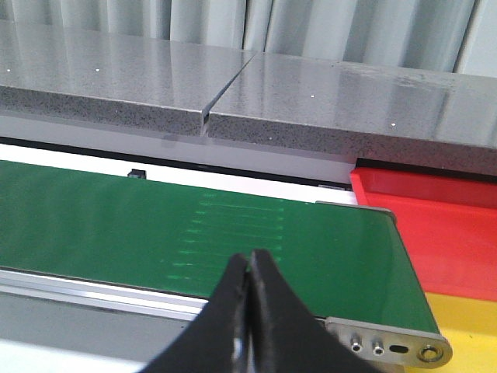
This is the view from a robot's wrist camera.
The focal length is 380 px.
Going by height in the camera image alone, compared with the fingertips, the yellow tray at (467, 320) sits lower.
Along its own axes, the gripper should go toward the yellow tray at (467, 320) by 188 millimetres right and 164 millimetres down.
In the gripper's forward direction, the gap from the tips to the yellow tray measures 174 millimetres.
